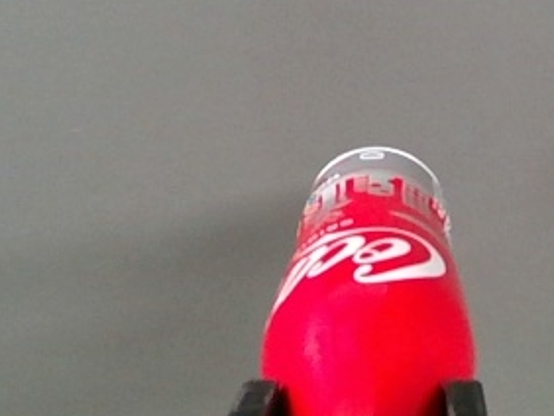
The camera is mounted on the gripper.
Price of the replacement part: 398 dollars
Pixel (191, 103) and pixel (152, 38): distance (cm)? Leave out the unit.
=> 4.4
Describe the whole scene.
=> A shiny red container with white Coca-Cola lettering extends up from the bottom edge of the view, with a dark fingertip on each side of it. Its far end has a clear or silvery rim. The background is a plain grey surface with a soft shadow to the left.
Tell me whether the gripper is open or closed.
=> The gripper is partly open, with its fingertips on either side of the red container.
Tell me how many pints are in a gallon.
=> There are 8 pints in a gallon.
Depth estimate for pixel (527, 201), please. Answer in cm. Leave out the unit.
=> 46.5
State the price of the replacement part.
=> 398 dollars
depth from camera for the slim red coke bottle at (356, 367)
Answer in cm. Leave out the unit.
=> 15.5
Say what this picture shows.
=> A red Coca-Cola container with white lettering is seen upside down between dark gripper fingertips, against a plain grey surface.
